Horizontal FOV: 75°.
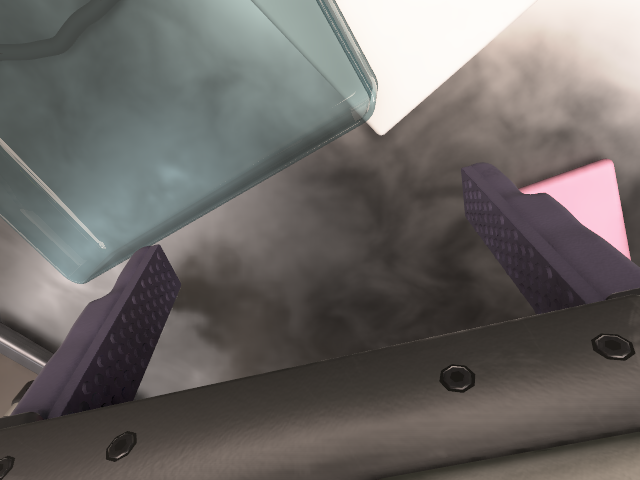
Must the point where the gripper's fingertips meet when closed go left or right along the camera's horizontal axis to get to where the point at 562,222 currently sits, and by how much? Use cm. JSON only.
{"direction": "right", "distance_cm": 6.2}

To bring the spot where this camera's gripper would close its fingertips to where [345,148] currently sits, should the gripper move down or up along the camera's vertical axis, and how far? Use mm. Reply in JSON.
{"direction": "up", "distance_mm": 59}

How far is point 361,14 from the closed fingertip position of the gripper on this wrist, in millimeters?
148

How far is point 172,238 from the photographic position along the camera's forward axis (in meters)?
0.351

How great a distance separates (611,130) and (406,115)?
0.412 feet

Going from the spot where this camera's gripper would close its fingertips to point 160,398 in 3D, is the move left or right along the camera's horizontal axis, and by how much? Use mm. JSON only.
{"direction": "left", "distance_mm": 23}

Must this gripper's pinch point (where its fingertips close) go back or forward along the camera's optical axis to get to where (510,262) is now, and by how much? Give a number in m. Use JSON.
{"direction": "back", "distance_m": 0.038}

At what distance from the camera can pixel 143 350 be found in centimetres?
12.6

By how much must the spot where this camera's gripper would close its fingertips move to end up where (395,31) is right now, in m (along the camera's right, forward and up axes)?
(0.046, 0.082, 0.114)

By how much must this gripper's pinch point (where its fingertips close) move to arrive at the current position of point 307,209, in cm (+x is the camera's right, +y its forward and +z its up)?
(-0.7, 16.5, 2.0)

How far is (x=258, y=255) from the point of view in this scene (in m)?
0.349

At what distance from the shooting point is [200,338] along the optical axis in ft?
1.376

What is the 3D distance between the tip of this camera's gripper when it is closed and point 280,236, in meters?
0.185

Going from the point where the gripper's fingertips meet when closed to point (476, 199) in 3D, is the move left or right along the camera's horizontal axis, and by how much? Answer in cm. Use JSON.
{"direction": "right", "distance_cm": 5.3}

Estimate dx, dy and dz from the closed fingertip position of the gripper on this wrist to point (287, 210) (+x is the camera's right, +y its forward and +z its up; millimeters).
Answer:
(-22, 168, 19)

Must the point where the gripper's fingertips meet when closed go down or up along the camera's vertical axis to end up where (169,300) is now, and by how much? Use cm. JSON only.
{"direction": "down", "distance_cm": 2.6}

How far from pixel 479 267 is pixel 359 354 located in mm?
286

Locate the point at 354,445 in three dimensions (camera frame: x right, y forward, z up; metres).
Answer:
(0.004, 0.053, -0.026)

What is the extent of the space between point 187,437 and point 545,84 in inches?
10.64

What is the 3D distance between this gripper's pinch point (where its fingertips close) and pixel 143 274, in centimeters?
5.9
